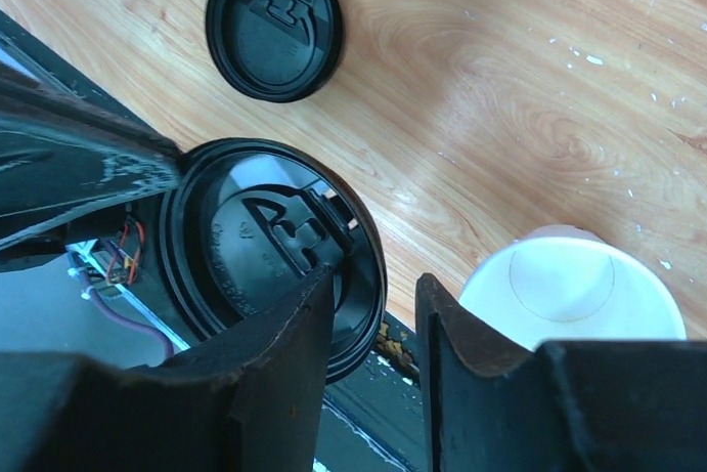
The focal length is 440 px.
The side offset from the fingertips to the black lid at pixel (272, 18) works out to 0.073 metres to the left.
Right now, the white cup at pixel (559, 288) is 0.173 metres from the gripper tips.
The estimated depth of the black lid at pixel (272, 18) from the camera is 0.290 metres.
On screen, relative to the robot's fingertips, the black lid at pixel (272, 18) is higher.
